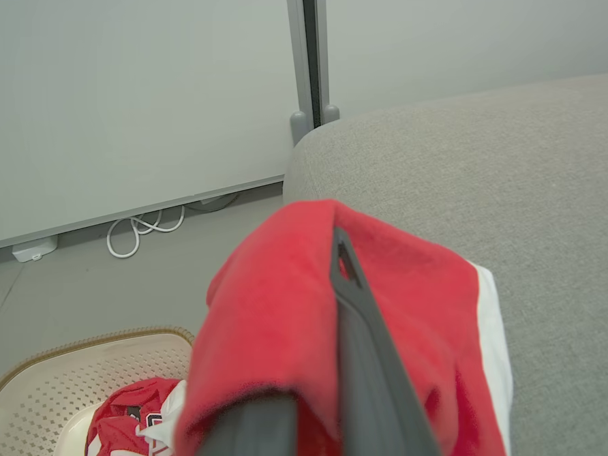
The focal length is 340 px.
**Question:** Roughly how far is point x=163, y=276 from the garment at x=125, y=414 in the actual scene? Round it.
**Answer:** 31 centimeters

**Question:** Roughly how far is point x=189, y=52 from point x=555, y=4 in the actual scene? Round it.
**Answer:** 83 centimeters

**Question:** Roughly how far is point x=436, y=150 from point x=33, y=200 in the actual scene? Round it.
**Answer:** 85 centimeters

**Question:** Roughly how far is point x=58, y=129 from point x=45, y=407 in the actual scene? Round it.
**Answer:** 51 centimeters

